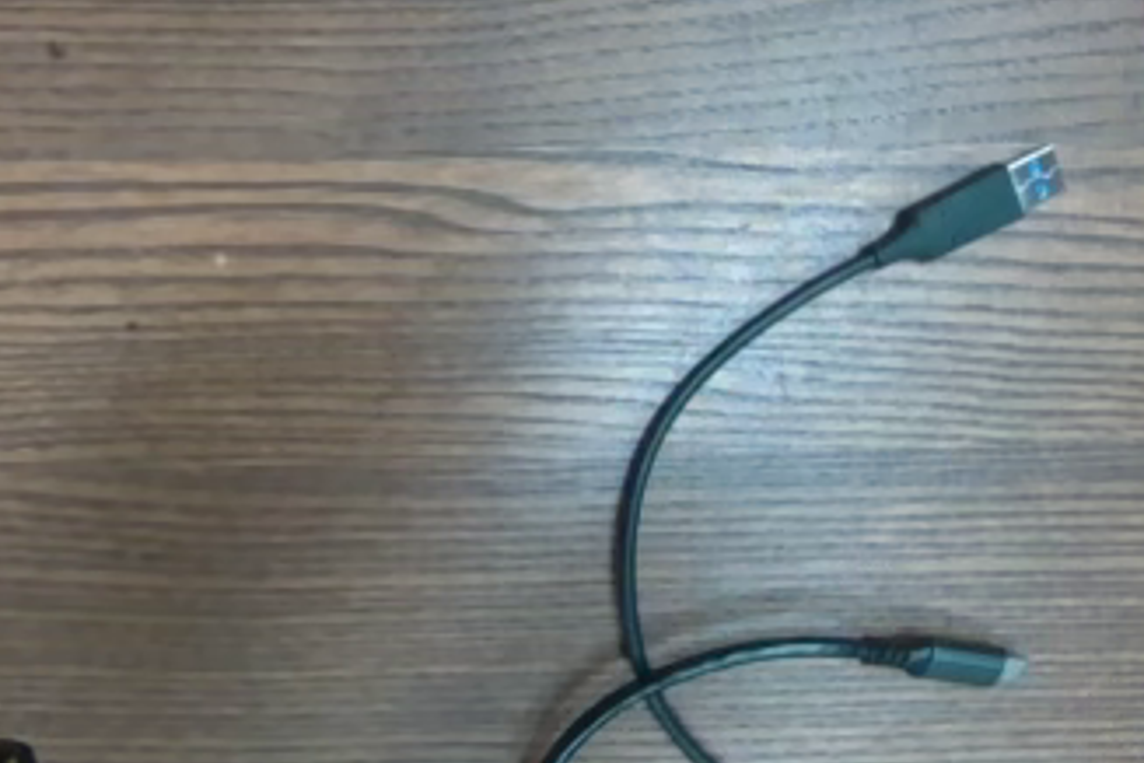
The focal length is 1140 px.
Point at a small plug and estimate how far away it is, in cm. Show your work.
Pixel: (991, 197)
Opposite edges: (871, 258), (1059, 164)
Apparent size = √((1059 - 871)² + (258 - 164)²) = 210 px
Physical size ≈ 5.2 cm
Distance = focal length × physical size / apparent size = 1140 × 5.2 / 210 = 28.2 cm
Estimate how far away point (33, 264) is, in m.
0.261
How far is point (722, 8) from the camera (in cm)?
27.0
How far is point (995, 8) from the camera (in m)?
0.274
